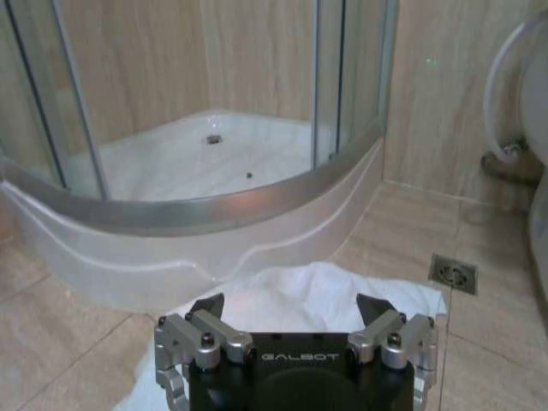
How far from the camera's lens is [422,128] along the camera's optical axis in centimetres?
93.4

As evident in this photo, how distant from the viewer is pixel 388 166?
3.371ft

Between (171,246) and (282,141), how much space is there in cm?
65.3

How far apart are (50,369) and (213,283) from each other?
32.7cm

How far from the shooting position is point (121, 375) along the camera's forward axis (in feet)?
1.70

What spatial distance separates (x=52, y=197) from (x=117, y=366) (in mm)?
352

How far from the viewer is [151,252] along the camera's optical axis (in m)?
0.58

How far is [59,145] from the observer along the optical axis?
59.1 centimetres

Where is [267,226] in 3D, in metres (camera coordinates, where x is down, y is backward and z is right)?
(0.025, -0.611, -0.022)

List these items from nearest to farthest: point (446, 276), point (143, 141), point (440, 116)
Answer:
point (446, 276)
point (440, 116)
point (143, 141)

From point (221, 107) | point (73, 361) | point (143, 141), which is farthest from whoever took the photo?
point (221, 107)

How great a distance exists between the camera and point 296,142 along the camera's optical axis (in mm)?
1097

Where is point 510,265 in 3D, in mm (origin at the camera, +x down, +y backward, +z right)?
(98, -681, 568)

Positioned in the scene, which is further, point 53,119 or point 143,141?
point 143,141

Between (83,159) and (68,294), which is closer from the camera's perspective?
(83,159)

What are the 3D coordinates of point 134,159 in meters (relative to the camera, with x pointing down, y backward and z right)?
(-0.136, -0.985, -0.506)

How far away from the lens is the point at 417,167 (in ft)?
3.20

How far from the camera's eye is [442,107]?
887 millimetres

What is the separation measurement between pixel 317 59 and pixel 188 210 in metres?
0.37

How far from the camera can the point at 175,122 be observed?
125.1 centimetres

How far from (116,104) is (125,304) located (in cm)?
67.4

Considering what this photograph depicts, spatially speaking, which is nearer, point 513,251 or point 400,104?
point 513,251

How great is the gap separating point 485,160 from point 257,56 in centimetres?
87.3
